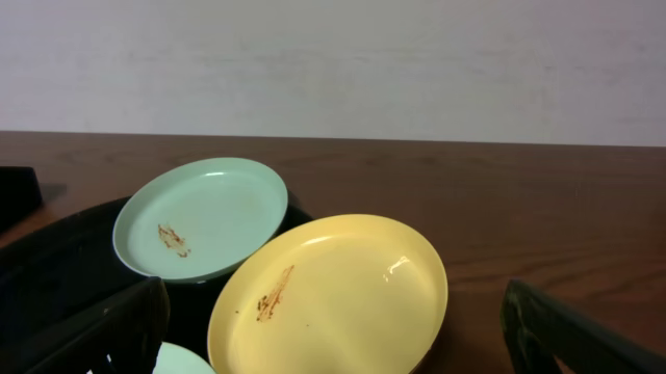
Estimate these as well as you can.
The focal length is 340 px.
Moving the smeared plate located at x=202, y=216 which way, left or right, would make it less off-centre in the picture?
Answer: Right.
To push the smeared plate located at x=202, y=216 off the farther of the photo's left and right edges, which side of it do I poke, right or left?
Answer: Left.
